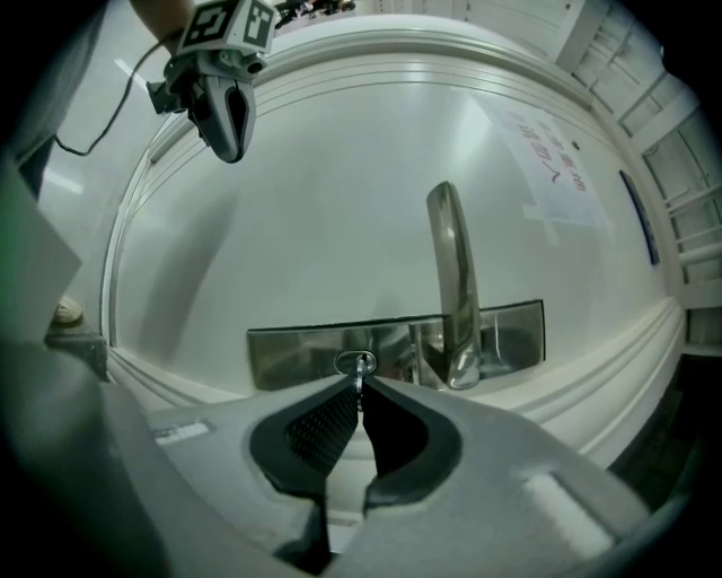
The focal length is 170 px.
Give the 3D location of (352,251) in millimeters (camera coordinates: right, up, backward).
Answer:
(-9, 38, -172)

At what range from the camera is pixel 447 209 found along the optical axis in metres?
0.09

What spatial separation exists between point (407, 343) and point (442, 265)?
0.08m

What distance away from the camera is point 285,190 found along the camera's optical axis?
196 millimetres

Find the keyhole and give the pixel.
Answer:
[358, 362]

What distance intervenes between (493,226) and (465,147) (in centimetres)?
12.3

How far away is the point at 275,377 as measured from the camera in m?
0.16

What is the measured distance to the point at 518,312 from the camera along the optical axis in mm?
136

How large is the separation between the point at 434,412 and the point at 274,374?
6.37 inches

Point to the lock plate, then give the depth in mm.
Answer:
[296, 356], 158 mm

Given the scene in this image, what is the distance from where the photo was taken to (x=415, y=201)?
0.17 metres

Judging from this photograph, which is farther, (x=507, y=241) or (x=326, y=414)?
(x=507, y=241)

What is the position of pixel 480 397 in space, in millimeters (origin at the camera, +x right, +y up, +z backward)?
(113, -104, -127)

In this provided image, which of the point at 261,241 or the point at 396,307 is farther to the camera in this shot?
the point at 261,241

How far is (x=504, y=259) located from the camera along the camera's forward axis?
0.15 metres

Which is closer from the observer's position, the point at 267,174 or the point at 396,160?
the point at 396,160

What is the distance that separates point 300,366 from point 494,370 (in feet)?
0.62

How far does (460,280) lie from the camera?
0.294ft

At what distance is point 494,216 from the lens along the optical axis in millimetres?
155
